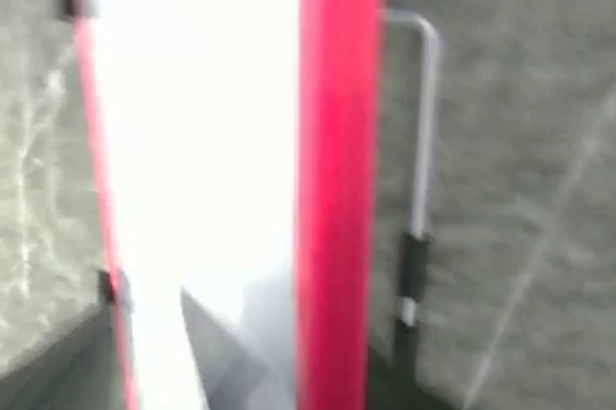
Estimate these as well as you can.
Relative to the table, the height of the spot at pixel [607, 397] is 0 millimetres.
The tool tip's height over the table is 144 millimetres.
